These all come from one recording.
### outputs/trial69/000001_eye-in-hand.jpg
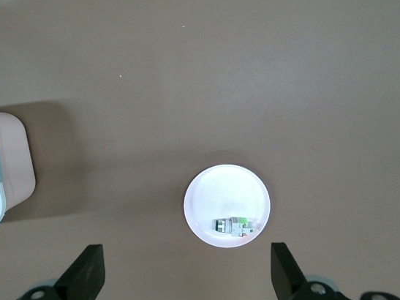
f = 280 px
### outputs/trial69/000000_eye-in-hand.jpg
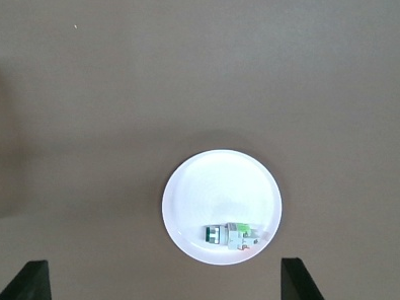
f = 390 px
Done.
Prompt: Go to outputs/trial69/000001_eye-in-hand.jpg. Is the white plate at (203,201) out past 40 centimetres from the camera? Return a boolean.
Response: true

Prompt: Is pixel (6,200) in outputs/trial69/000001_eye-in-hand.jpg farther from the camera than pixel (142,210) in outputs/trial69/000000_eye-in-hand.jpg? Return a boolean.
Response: false

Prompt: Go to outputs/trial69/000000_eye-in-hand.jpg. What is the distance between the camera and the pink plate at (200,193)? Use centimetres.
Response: around 61.9 centimetres

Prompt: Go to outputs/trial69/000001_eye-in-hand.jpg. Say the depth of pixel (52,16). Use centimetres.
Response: around 58.8 centimetres

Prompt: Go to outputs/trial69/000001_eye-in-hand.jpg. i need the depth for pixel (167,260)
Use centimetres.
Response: around 64.7 centimetres

